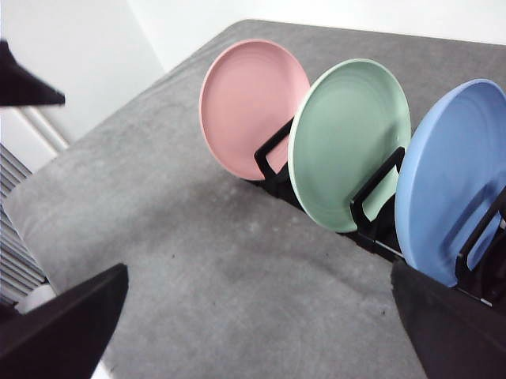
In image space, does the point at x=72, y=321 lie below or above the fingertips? Below.
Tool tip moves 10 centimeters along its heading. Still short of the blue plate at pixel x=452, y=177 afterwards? Yes.
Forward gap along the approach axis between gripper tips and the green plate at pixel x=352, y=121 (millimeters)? 326 millimeters.
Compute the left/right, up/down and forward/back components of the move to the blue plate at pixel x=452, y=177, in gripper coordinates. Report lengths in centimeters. Right: 19.7 centimeters / down: 4.9 centimeters / forward: 24.0 centimeters.
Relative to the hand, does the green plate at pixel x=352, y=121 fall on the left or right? Right.
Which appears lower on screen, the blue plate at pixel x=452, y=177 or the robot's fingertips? The robot's fingertips.
